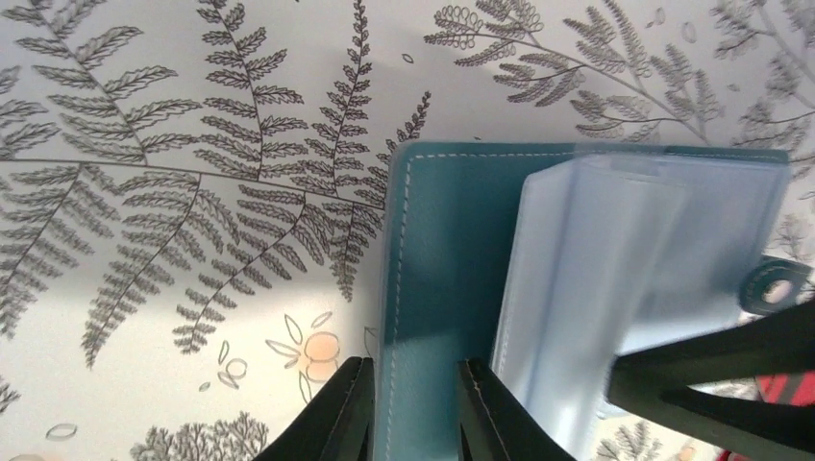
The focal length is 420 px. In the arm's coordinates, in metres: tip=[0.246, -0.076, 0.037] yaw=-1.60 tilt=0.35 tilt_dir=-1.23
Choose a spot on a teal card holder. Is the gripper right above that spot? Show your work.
Teal card holder: at (456, 180)
Where the gripper would land: (398, 344)
Gap right in the image ≈ 0.016 m
Gap up in the image ≈ 0.041 m
Image right, in the arm's axes = (cos(yaw), sin(yaw)) = (cos(-1.60), sin(-1.60)) = (-0.029, -1.000)
Image up, in the arm's axes = (-sin(yaw), cos(yaw)) = (1.000, -0.029)
Move = gap right * image right + gap up * image up = 0.016 * (-0.029, -1.000) + 0.041 * (1.000, -0.029) = (0.041, -0.017) m
Target = tip + move = (0.246, -0.076) + (0.041, -0.017) = (0.287, -0.093) m
Length of the move = sqrt(0.041^2 + (-0.017)^2) = 0.044 m
Lined up (within 0.02 m)? 0.044 >= 0.02, so no
